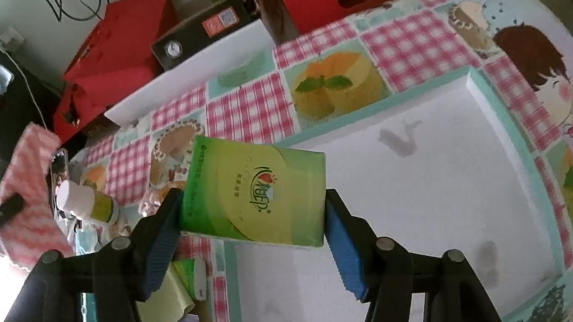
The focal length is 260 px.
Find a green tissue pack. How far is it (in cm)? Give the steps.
Pixel: (256, 191)
Endpoints: (186, 183), (324, 203)
Size in pixels = √((324 − 186)² + (203 − 183)²) = 139 px
Real size ≈ 6.0 cm
Distance from the camera = focal length × real size / size in pixels = 260 × 6.0 / 139 = 11.2 cm
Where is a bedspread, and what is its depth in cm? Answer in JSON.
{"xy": [245, 109], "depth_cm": 34.9}
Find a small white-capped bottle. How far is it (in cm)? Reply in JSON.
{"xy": [81, 200], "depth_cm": 31.9}
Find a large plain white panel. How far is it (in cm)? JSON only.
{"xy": [413, 184], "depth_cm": 19.3}
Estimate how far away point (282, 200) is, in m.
0.104
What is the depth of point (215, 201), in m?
0.104
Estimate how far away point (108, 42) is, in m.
0.500
